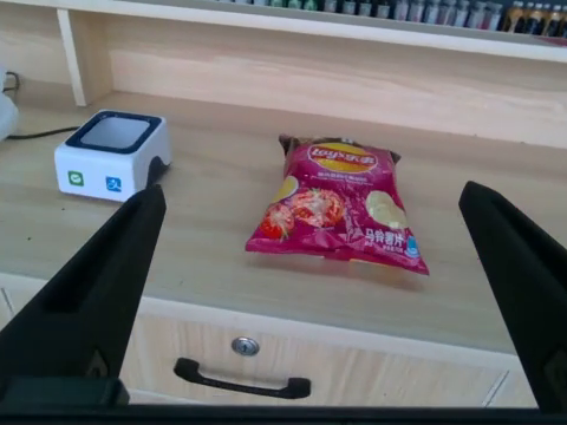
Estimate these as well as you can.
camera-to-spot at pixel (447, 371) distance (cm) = 30.1
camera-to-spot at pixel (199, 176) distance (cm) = 49.3
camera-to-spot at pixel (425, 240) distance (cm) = 42.0
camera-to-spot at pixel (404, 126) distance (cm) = 69.8
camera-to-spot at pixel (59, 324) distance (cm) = 7.2
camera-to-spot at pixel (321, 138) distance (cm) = 47.5
